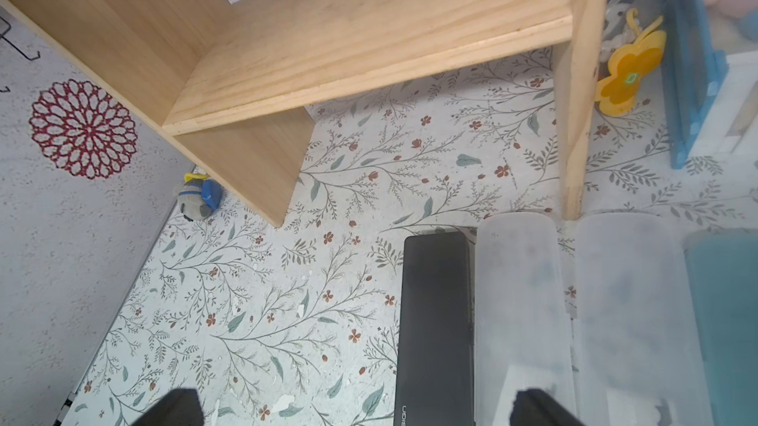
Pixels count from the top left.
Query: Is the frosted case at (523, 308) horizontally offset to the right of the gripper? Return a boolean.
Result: true
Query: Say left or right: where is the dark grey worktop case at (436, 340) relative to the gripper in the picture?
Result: right
